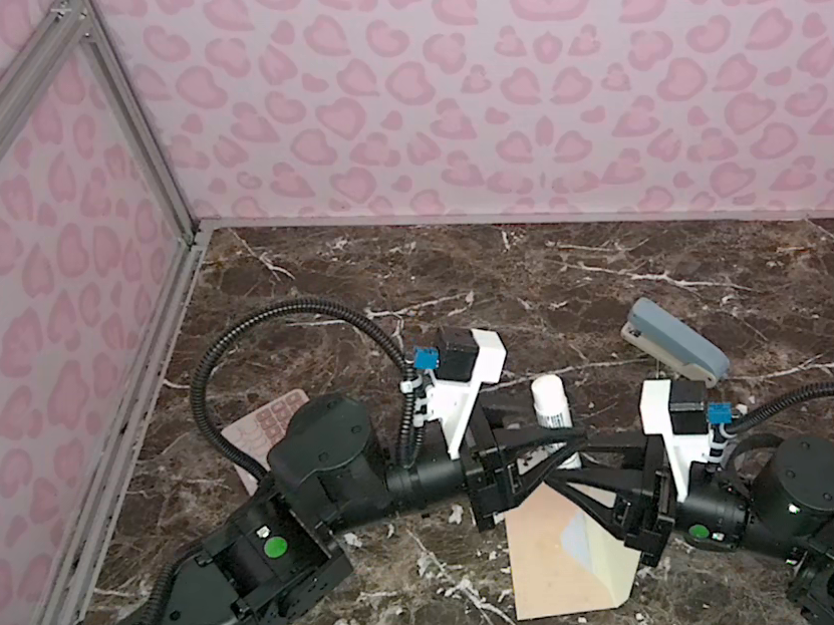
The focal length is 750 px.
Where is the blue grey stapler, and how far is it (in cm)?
(649, 327), 103.3 cm
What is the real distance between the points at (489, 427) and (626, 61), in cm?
67.5
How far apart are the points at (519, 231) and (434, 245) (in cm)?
14.0
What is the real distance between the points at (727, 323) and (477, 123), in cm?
47.4
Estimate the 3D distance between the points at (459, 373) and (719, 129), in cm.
76.7
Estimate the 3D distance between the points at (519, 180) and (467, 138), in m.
0.117
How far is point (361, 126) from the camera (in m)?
1.131
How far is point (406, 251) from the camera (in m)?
1.194
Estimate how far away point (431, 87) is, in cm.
108.3
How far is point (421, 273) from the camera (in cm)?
116.9
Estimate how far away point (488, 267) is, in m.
1.171
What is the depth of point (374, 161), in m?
1.178
